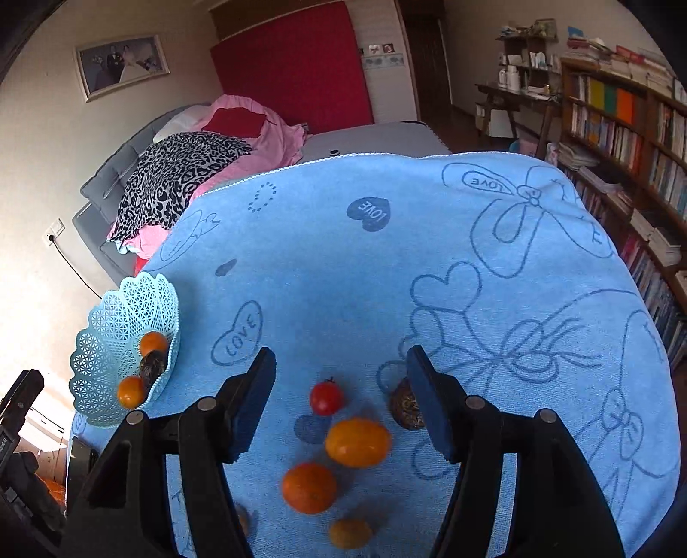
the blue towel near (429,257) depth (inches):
10.9
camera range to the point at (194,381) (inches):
9.2
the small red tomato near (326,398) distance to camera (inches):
7.3
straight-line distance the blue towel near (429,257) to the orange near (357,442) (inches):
8.0
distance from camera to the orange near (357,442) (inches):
5.8
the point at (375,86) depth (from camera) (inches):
102.9
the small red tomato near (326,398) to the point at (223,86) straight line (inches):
151.7
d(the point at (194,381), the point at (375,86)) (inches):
139.4
